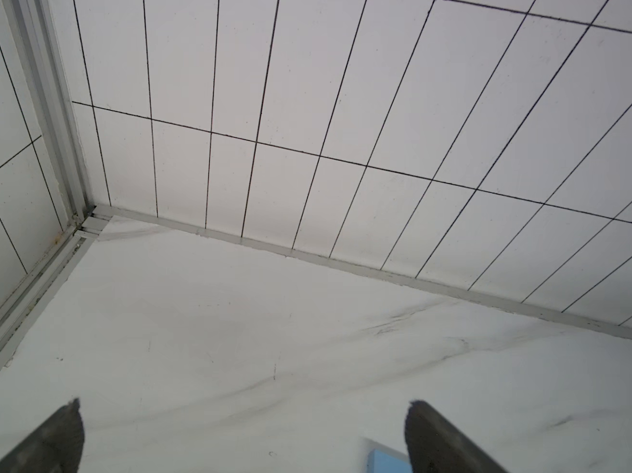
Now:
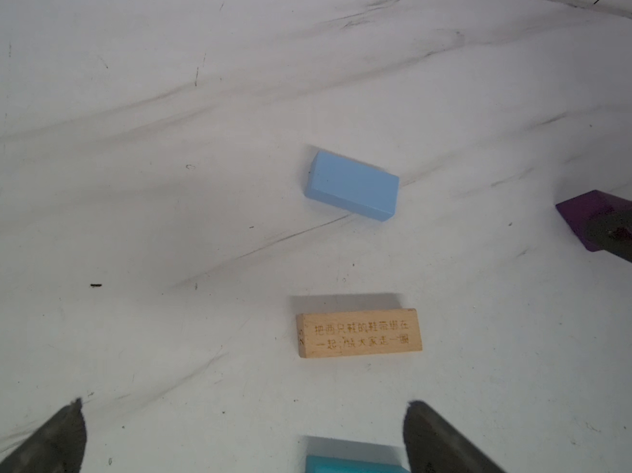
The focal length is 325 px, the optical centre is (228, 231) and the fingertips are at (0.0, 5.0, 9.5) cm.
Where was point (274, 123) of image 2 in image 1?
[334, 416]
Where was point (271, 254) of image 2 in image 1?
out of view
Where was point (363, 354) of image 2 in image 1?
out of view
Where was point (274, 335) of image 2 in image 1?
out of view
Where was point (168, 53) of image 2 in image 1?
[253, 352]
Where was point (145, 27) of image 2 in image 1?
[237, 331]
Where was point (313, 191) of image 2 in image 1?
out of view
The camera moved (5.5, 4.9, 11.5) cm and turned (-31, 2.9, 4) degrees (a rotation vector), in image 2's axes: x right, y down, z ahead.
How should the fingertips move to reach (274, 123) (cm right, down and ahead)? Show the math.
Match in image 1: (334, 416)
Lens distortion: small, but non-square pixels can throw off triangulation
Estimated depth: about 24.0 cm
Right of the camera: about 3.4 cm
Down from the camera: about -7.5 cm
From the fingertips = (right, down, depth) - fingertips = (3.4, -7.5, 24.0) - (0.0, 5.0, 9.5) = (3.4, -12.5, 14.5) cm
Between the fingers? no
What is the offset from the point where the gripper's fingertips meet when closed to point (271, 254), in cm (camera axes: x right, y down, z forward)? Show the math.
Match in image 1: out of view, so can't triangulate
Estimated depth: about 21.5 cm
Right of the camera = (x - centre x) * depth / focal length = (271 - 228) * 21.5 / 325 = 2.8 cm
Down from the camera = (y - centre y) * depth / focal length = (254 - 231) * 21.5 / 325 = 1.5 cm
From the fingertips = (right, down, depth) - fingertips = (2.8, 1.5, 21.5) - (0.0, 5.0, 9.5) = (2.8, -3.5, 12.0) cm
Between the fingers? no
